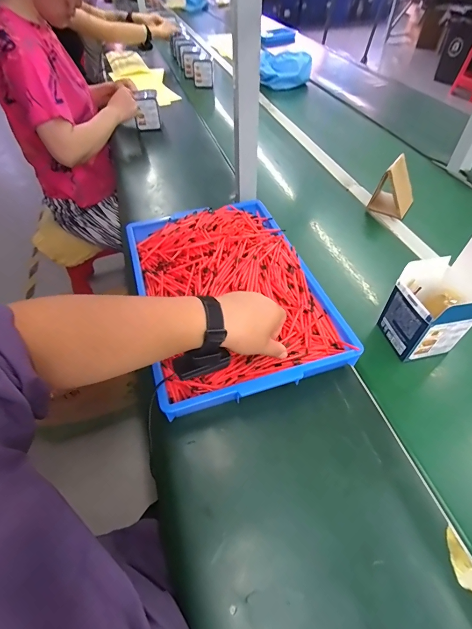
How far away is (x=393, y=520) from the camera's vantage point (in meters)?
0.359

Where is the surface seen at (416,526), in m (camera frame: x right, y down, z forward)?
(0.198, 0.234, 0.354)

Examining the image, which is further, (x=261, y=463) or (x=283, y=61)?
(x=283, y=61)

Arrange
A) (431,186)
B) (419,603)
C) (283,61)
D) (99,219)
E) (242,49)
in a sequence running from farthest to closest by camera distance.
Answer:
(283,61) > (99,219) > (431,186) > (242,49) > (419,603)

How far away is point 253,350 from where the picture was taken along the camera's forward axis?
41.2 cm

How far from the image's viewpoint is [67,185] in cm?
107.4

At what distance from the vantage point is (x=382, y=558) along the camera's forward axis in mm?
339

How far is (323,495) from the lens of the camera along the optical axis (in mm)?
381

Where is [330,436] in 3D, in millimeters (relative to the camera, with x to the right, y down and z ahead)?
(124, 161, 425)

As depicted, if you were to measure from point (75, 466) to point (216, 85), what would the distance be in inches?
62.19

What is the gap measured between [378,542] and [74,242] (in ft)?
4.103

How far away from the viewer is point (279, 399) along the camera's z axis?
45.5cm

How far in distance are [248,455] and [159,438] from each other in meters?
0.118

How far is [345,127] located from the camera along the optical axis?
4.950 ft

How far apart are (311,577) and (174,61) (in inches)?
87.85

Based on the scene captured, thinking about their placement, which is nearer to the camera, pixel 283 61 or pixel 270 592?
pixel 270 592

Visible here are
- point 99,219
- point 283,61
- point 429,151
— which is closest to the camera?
point 99,219

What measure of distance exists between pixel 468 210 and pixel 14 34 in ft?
3.856

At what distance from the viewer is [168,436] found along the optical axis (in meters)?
0.421

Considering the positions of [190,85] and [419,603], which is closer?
[419,603]

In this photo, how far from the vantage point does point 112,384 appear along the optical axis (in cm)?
98.8

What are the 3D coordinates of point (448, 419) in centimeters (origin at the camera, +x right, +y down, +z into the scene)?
(83.0, 41.1, 125.9)

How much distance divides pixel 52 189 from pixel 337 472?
46.47 inches
